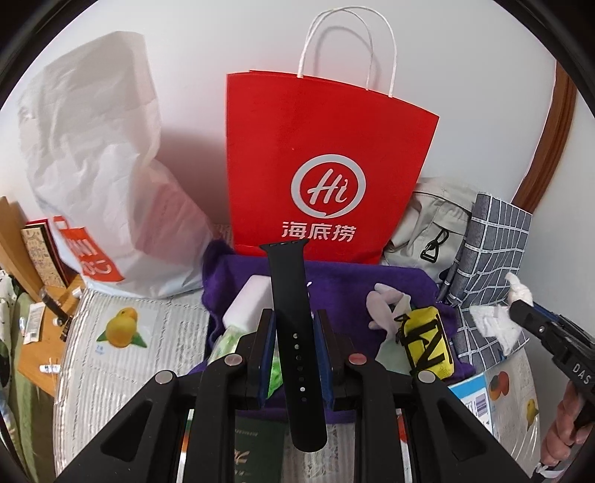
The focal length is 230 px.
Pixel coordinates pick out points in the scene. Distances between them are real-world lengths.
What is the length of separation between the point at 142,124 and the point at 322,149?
0.565 ft

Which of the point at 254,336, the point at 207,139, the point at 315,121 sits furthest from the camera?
the point at 207,139

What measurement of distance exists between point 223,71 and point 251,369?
0.340 m

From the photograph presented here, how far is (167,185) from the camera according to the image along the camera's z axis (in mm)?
210

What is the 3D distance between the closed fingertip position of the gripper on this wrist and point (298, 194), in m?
0.160

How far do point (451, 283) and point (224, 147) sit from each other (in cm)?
43.6

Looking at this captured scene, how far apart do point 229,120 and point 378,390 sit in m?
0.231

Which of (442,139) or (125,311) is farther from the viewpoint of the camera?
(442,139)

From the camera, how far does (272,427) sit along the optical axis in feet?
0.528

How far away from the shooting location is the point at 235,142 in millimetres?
202

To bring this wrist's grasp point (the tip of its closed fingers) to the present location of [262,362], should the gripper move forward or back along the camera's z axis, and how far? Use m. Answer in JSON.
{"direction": "back", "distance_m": 0.052}

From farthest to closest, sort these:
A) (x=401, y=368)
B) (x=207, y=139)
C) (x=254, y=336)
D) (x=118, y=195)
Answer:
(x=207, y=139), (x=401, y=368), (x=118, y=195), (x=254, y=336)

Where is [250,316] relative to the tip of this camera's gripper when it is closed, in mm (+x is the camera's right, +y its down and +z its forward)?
(-46, 26, 102)

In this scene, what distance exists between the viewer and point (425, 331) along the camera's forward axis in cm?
25.6

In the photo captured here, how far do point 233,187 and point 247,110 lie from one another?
9.0 centimetres

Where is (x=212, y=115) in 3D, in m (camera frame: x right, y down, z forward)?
(-0.118, -0.208, 0.270)

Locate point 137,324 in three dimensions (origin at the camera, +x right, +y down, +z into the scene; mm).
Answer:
(-216, 92, 254)

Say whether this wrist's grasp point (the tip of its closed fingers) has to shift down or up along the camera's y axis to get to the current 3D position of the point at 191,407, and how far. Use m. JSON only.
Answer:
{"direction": "down", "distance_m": 0.021}

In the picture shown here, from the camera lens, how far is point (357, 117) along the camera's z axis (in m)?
0.186

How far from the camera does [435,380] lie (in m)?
0.061

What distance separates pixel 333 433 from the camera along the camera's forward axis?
206 mm

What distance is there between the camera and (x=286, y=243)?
0.148m

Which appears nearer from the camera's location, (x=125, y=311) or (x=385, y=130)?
(x=385, y=130)

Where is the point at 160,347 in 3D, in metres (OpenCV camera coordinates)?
(-0.173, 0.116, 0.243)

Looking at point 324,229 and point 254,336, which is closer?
point 254,336

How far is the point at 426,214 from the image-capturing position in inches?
11.94

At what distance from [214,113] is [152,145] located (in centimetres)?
14.8
